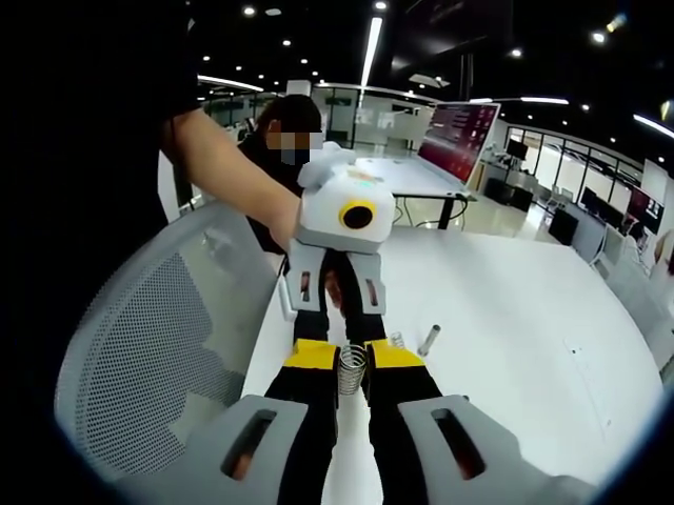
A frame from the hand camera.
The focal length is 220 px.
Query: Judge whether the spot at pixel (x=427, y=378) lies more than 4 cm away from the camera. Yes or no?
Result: yes
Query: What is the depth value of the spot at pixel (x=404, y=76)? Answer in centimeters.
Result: 401.6
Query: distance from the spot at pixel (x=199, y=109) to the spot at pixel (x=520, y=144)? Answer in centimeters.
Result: 514.5
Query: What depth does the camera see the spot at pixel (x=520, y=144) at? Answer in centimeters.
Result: 315.6
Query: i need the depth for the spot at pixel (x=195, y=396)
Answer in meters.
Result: 0.166
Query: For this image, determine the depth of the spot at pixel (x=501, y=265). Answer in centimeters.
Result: 49.8
